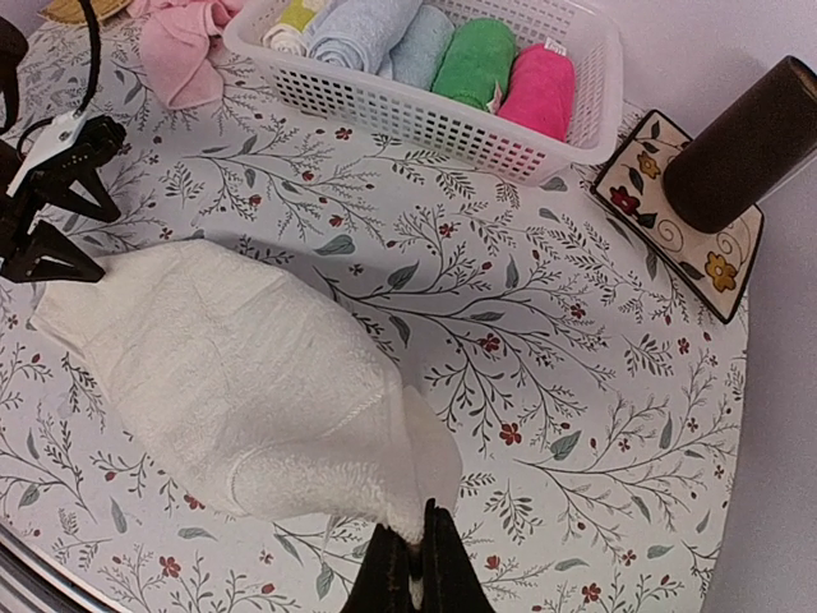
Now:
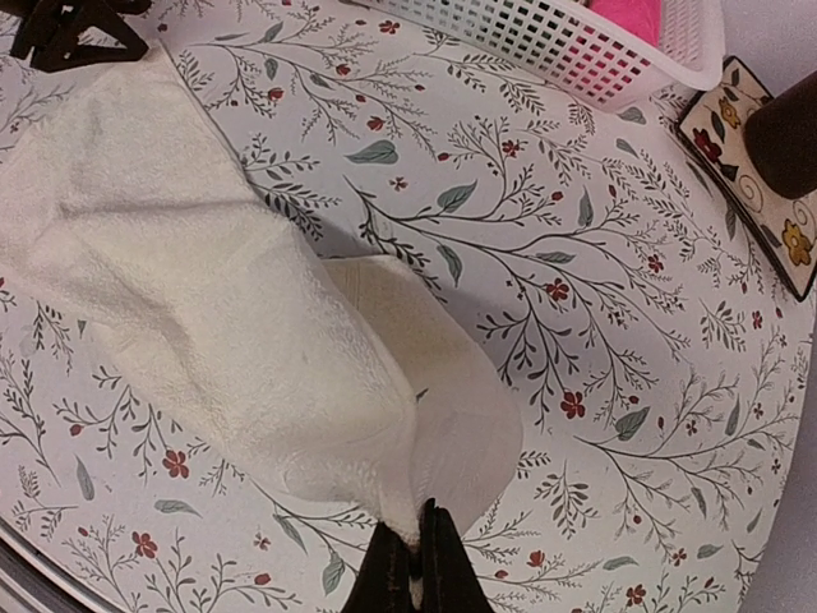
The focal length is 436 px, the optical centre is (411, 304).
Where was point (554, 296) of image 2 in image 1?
[487, 348]
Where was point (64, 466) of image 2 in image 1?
[100, 506]
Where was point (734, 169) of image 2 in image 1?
[653, 216]
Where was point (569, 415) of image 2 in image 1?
[508, 442]
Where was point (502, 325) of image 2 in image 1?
[445, 374]
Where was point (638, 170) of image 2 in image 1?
[560, 233]
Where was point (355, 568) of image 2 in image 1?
[343, 575]
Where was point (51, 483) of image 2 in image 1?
[88, 521]
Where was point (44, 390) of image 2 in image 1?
[81, 445]
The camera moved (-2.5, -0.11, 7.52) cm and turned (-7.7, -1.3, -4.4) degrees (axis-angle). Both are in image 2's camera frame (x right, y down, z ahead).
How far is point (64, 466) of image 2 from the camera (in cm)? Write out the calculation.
Match in image 1: (100, 506)
Lens distortion: too large to triangulate
Depth by eye ≈ 21.0 cm
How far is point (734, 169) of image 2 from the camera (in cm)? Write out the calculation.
Match in image 1: (653, 216)
Lens distortion: too large to triangulate
Depth by eye ≈ 31.4 cm
